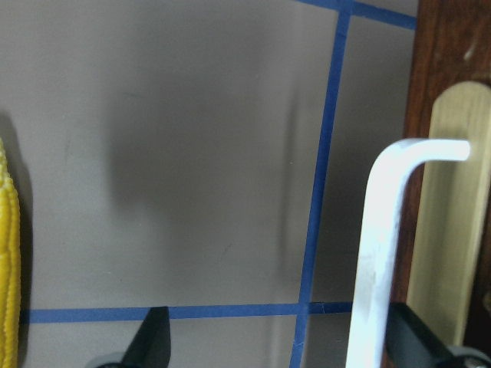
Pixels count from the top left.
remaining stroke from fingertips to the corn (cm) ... 4
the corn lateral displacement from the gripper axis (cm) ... left 15
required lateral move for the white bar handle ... right
